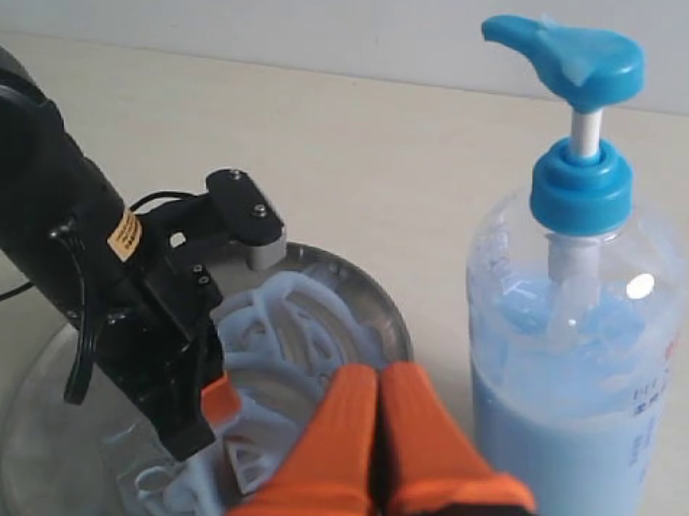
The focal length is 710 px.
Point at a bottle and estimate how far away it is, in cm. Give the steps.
Position in the image: (576, 270)
Edges: (467, 274), (685, 288)
Size in pixels = √((685 − 467)² + (288 − 274)²) = 218 px
Physical size ≈ 8.2 cm
Depth = focal length × physical size ÷ size in pixels = 710 × 8.2 ÷ 218 = 26.7 cm
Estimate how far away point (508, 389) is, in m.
0.298
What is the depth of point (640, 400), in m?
0.285
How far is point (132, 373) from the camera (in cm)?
35.3
